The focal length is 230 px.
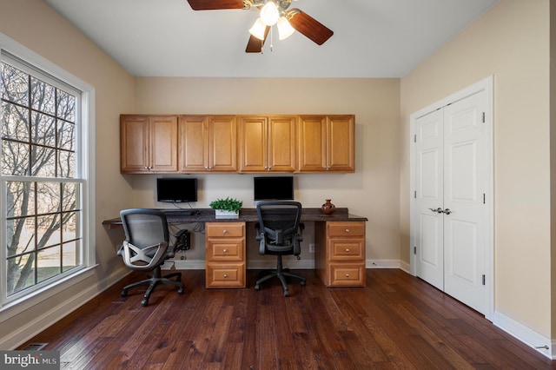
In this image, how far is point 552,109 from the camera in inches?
65.4

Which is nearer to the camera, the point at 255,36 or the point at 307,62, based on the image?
the point at 255,36

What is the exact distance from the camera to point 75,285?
232cm

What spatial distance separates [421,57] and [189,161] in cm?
336

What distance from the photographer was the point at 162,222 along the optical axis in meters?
2.42

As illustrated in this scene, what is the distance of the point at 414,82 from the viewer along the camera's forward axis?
3.18 m

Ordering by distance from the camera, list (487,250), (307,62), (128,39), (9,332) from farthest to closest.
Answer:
(307,62)
(128,39)
(487,250)
(9,332)

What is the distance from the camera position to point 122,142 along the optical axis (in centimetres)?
308

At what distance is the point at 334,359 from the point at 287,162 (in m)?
2.19

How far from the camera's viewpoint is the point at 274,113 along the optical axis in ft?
11.1

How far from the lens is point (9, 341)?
1689 mm

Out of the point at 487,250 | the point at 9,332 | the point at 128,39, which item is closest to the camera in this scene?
the point at 9,332

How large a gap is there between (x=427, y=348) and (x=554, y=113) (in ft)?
6.57

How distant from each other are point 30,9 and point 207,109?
184 centimetres

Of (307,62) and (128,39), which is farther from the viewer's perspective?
(307,62)

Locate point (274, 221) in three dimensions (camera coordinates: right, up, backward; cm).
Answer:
(-4, -43, -264)

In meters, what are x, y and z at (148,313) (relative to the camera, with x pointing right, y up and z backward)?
(-1.28, -1.27, -2.22)

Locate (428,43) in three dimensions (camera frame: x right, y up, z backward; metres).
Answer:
(1.76, 1.65, -2.64)

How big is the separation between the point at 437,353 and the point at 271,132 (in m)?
2.77

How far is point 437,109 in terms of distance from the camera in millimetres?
2762

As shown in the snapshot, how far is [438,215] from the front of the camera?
2748 millimetres

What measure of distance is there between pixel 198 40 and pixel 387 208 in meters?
3.37

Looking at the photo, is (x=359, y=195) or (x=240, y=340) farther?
(x=359, y=195)
